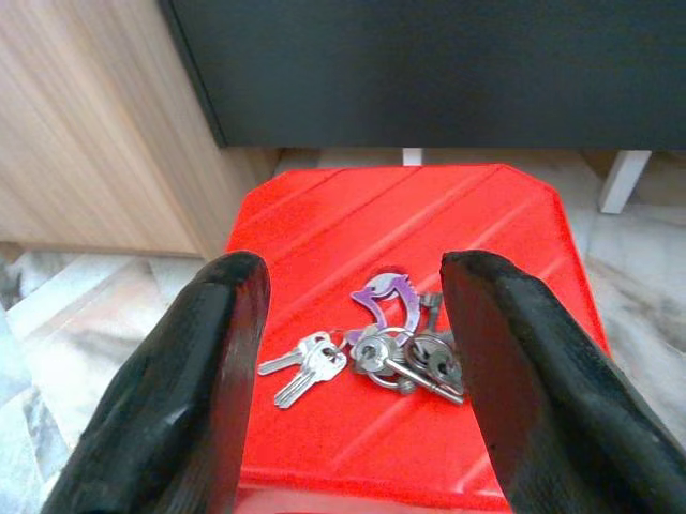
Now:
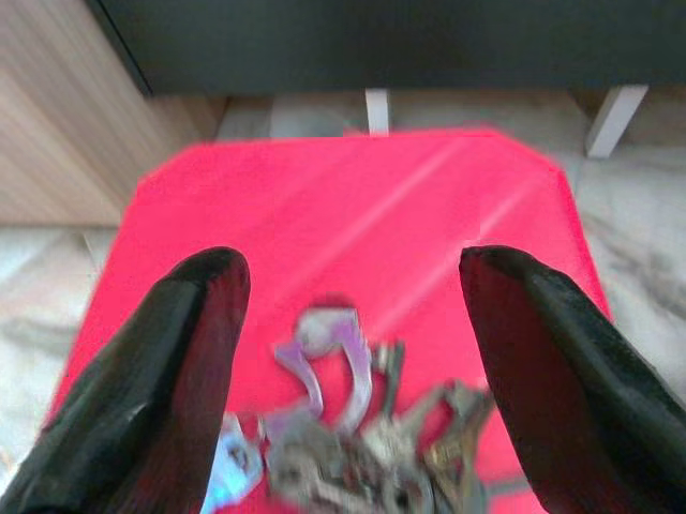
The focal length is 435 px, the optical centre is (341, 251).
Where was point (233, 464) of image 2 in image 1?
[324, 358]
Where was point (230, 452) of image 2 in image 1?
[322, 351]
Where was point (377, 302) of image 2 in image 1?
[423, 267]
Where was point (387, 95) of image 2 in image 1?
[421, 152]
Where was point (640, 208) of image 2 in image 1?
[650, 258]
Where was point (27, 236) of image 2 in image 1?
[101, 261]
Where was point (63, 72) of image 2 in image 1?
[167, 123]
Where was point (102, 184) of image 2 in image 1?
[181, 214]
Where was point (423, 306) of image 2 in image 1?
hidden
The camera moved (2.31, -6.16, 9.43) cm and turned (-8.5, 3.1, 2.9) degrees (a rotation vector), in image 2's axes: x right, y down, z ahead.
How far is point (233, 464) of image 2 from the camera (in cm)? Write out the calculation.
In image 1: (324, 358)
Lens distortion: small
With the camera's turn undone = (324, 358) rotated by (8.5, -3.1, -2.9) degrees = (305, 293)
Shift in y = 293 − 464 = -171 px
Pixels from centre = 293 − 251 = 42 px
Depth = (focal length × move down − pixels from centre × move ahead) ÷ shift = (435 × (-6.16) − 42 × 9.43) ÷ (-171) = (-2679.6 − 396.06) ÷ (-171) = -3075.66 ÷ (-171) = 18.0 cm
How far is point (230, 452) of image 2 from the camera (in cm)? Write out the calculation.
In image 1: (322, 351)
Lens distortion: small
With the camera's turn undone = (322, 351) rotated by (8.5, -3.1, -2.9) degrees = (302, 286)
Shift in y = 286 − 452 = -166 px
Pixels from centre = 286 − 251 = 35 px
Depth = (focal length × move down − pixels from centre × move ahead) ÷ shift = (435 × (-6.16) − 35 × 9.43) ÷ (-166) = (-2679.6 − 330.05) ÷ (-166) = -3009.65 ÷ (-166) = 18.1 cm
